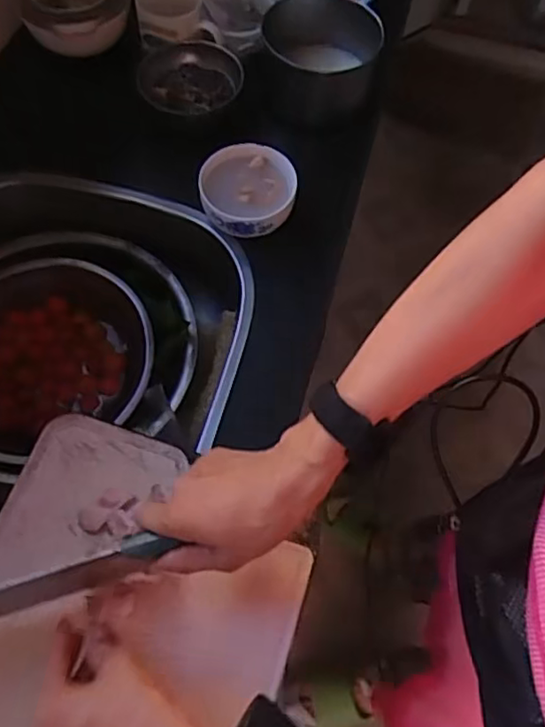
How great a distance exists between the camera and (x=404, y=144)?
1.85 metres

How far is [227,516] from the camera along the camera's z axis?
1.373ft

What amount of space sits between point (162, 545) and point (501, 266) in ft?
0.97

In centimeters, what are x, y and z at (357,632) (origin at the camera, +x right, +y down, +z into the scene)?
(16.3, 51.1, 123.4)

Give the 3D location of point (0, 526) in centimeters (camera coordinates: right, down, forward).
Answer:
(-22.6, 13.4, 52.3)

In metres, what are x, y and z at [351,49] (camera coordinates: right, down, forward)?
(0.103, -0.405, 0.754)

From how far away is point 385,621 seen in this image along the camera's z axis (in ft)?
4.26

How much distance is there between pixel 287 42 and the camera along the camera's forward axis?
2.435 feet

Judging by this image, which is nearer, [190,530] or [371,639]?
[190,530]

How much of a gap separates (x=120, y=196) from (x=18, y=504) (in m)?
0.35

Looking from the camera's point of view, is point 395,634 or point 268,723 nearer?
point 268,723

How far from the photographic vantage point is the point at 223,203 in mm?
625

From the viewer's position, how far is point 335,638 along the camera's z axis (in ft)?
4.01

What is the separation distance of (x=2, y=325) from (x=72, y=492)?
259 millimetres

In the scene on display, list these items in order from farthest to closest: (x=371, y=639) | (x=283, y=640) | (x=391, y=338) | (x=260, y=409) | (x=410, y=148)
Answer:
(x=410, y=148) → (x=371, y=639) → (x=260, y=409) → (x=283, y=640) → (x=391, y=338)

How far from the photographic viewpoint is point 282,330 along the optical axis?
0.64 metres

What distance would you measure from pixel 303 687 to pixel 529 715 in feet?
2.59

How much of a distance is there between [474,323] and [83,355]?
1.550 feet

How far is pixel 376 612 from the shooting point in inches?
51.13

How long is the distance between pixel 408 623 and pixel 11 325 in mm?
1000

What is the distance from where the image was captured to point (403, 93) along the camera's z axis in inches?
71.81

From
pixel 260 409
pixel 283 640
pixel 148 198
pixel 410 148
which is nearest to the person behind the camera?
pixel 283 640

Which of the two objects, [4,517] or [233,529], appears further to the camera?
[4,517]
